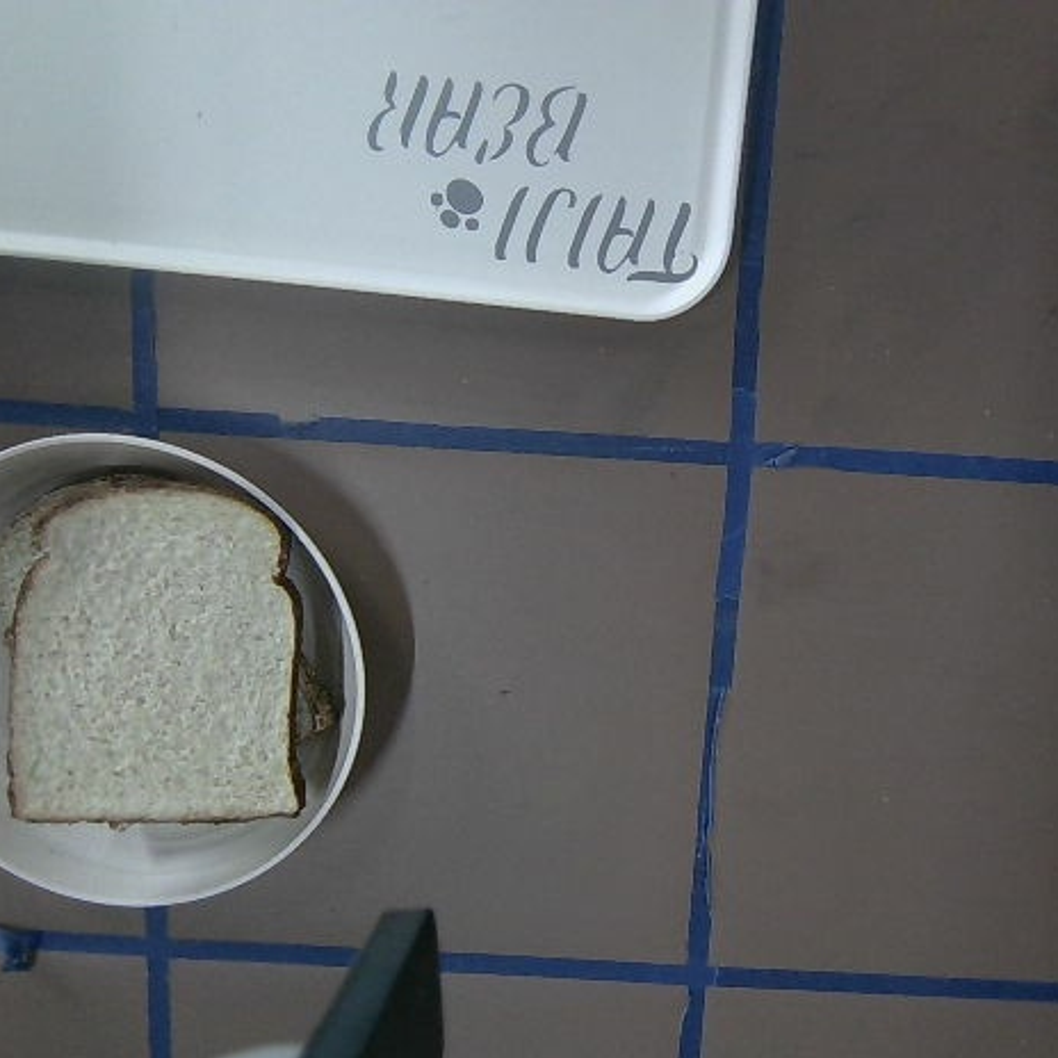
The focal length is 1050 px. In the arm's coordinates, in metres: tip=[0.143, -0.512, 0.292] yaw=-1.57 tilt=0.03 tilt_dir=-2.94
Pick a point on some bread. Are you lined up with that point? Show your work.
Bread: pixel (156, 614)
Going straight down, the gripper lands at: (701, 601)
Gap right in the picture ≈ -0.213 m
Gap up in the picture ≈ 0.005 m
Picture right, in the arm's axes = (cos(yaw), sin(yaw)) = (cos(-1.57), sin(-1.57)) = (0.001, -1.000)
Picture up, in the arm's axes = (-sin(yaw), cos(yaw)) = (1.000, 0.001)
Move = gap right × picture right + gap up × picture up = -0.213 × (0.001, -1.000) + 0.005 × (1.000, 0.001) = (0.005, 0.213) m
Target = tip + move = (0.143, -0.512) + (0.005, 0.213) = (0.148, -0.299) m
Length of the move = √(0.005² + 0.213²) = 0.213 m
Lined up (within 0.02 m)? 0.213 ≥ 0.02, so no
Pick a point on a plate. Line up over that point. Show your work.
Plate: pixel (140, 865)
Going straight down, the gripper lands at: (701, 601)
Gap right in the picture ≈ -0.247 m
Gap up in the picture ≈ -0.112 m
Picture right, in the arm's axes = (cos(yaw), sin(yaw)) = (cos(-1.57), sin(-1.57)) = (0.001, -1.000)
Picture up, in the arm's axes = (-sin(yaw), cos(yaw)) = (1.000, 0.001)
Move = gap right × picture right + gap up × picture up = -0.247 × (0.001, -1.000) + (-0.112) × (1.000, 0.001) = (-0.112, 0.247) m
Target = tip + move = (0.143, -0.512) + (-0.112, 0.247) = (0.031, -0.265) m
Length of the move = √((-0.112)² + 0.247²) = 0.271 m
Lined up before moving (within 0.02 m)? 0.271 ≥ 0.02, so no
